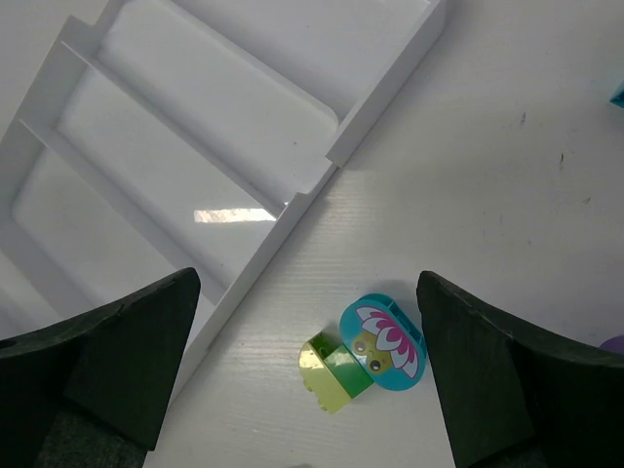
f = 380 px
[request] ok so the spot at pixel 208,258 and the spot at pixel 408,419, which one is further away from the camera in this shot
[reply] The spot at pixel 208,258
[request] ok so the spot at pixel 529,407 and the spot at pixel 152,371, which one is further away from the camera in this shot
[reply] The spot at pixel 152,371
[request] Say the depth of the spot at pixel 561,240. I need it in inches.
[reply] Approx. 9.6 inches
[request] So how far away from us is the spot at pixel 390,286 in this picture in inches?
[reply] Approx. 10.8 inches
